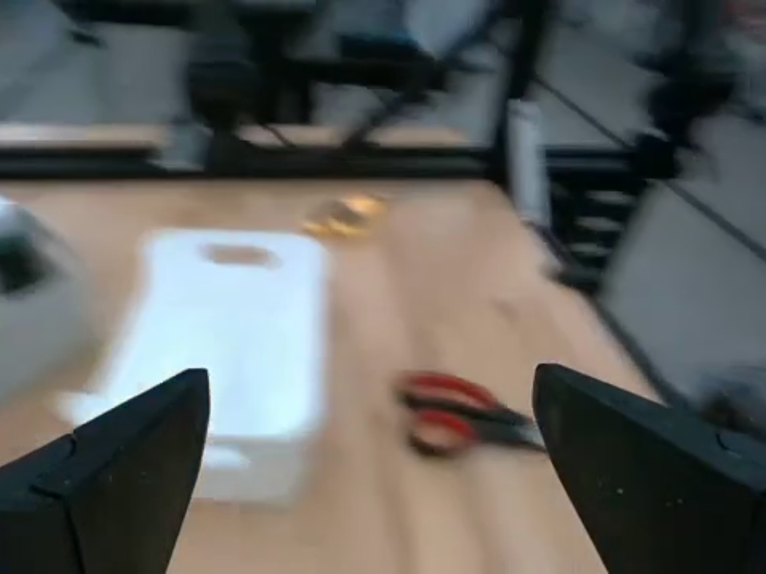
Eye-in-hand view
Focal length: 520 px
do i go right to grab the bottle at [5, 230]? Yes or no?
no
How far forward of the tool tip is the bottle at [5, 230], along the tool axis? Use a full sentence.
Depth-wise, along the approach, the bottle at [5, 230] lies in front of the fingers by 29.8 centimetres.
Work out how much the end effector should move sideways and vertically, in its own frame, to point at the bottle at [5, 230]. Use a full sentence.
To center the bottle at [5, 230] on the tool axis, the gripper moves 25.8 centimetres left and 3.6 centimetres down.
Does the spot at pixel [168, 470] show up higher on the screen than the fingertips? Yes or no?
No.
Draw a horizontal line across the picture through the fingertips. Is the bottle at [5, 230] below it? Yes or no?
No.
